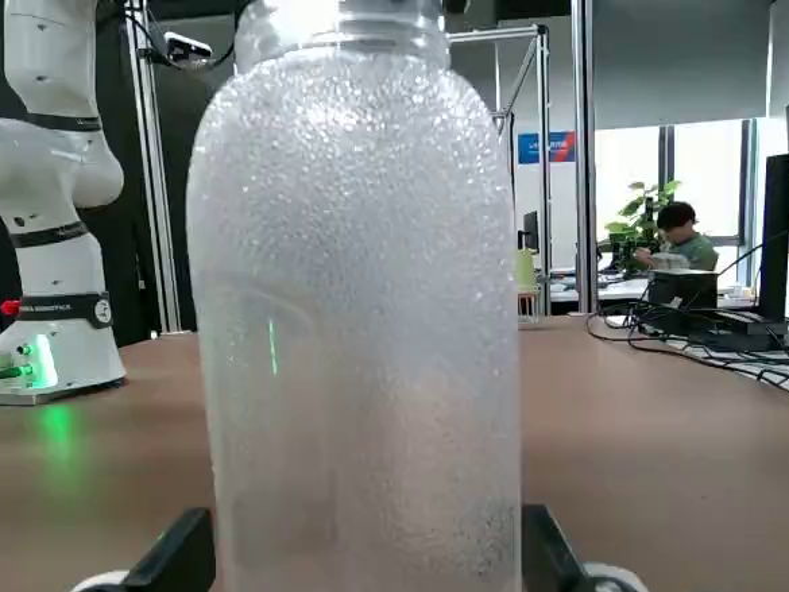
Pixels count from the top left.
### For the gripper to line up with the bottle at (349,215), what vertical move in the gripper's frame is needed? Roughly is fine.
up by 8 centimetres

